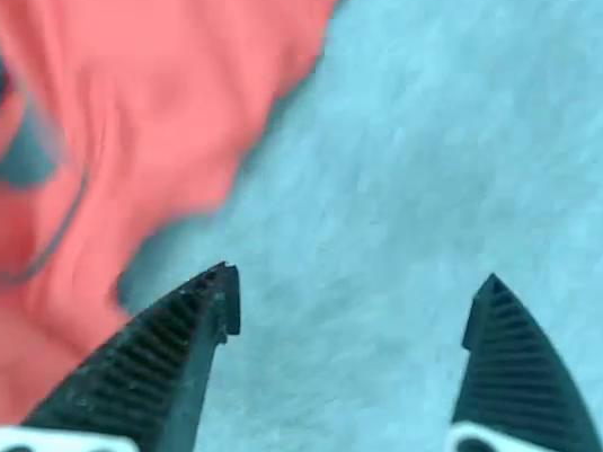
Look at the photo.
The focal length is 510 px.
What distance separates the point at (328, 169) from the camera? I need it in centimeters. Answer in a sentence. Measured from the camera, the point at (328, 169) is 25.1 cm away.
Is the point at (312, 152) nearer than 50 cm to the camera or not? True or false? true
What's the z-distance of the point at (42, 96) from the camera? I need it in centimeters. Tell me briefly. The depth of the point at (42, 96) is 20.1 cm.
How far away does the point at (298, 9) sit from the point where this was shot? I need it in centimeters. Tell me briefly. The depth at the point at (298, 9) is 22.0 cm.
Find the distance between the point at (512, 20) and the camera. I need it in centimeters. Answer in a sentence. The range from the camera to the point at (512, 20) is 25.0 cm.
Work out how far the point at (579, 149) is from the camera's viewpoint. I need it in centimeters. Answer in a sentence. The image puts the point at (579, 149) at a depth of 29.3 cm.
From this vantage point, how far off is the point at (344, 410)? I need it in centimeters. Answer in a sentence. The estimated depth of the point at (344, 410) from the camera is 30.9 cm.
